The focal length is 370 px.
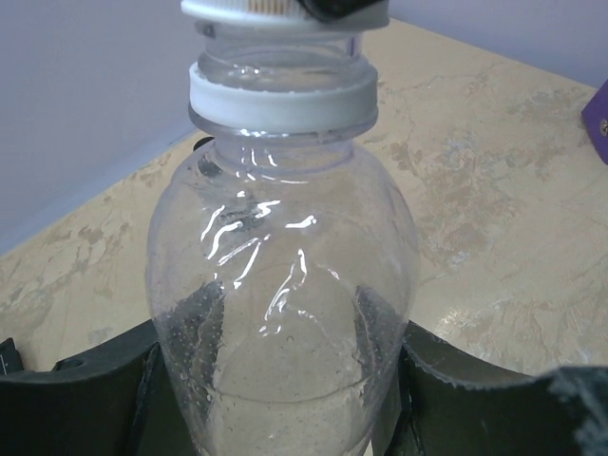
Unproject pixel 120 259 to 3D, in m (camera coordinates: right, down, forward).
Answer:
(-0.266, 0.040, 0.515)

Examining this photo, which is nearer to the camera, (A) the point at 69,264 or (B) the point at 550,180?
(B) the point at 550,180

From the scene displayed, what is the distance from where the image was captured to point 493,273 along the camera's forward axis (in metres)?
0.407

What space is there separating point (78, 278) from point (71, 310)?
48mm

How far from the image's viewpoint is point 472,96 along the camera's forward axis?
57.9 cm

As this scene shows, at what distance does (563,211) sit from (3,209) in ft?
2.568

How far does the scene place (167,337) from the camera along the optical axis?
9.1 centimetres

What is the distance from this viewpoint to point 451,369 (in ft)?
0.233

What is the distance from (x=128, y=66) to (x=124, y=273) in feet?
1.036

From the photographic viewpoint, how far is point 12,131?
0.516m

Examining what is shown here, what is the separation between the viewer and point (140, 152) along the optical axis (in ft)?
2.102

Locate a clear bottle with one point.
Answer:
(285,275)

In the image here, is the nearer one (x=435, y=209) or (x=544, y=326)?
(x=544, y=326)

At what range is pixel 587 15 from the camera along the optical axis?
0.522 m

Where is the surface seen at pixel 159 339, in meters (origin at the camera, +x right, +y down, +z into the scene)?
(-0.036, 0.026, 0.089)

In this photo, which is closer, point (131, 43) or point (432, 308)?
point (432, 308)

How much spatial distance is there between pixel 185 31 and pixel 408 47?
396 mm

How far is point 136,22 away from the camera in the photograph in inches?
21.02
